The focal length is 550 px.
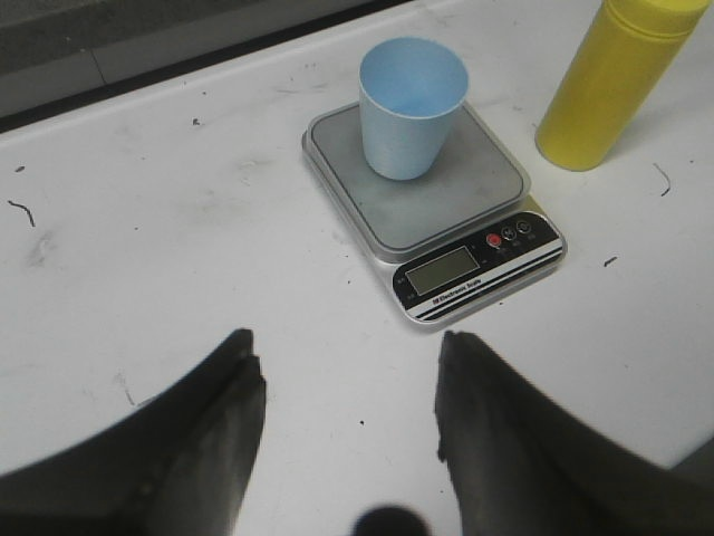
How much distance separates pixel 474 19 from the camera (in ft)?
1.94

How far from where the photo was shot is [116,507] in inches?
2.36

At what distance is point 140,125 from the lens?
0.49m

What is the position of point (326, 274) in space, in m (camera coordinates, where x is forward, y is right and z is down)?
(0.422, -0.024, 0.024)

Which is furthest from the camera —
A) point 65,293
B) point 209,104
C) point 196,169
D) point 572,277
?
point 209,104

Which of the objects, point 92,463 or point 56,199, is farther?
point 56,199

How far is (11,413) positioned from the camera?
1.170 feet

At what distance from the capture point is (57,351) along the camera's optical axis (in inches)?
14.94

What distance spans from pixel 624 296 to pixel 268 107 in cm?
34.3

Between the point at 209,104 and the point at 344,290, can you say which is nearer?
the point at 344,290

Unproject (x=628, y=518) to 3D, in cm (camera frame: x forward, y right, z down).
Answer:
(6.0, 3.0, 3.0)

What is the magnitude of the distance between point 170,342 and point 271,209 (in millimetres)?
131

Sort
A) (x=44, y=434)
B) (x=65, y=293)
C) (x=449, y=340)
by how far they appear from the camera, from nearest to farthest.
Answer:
(x=449, y=340)
(x=44, y=434)
(x=65, y=293)

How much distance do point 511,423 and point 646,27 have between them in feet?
1.21

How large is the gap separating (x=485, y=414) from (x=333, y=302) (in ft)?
1.05

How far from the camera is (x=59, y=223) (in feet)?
1.42

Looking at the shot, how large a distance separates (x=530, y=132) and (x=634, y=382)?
239mm

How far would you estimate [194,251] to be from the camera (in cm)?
42.6

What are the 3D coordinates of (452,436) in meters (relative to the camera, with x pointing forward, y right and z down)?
(0.112, 0.019, 0.039)

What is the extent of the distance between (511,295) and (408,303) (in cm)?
8.8

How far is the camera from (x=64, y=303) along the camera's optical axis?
1.304ft

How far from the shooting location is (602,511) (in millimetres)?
61
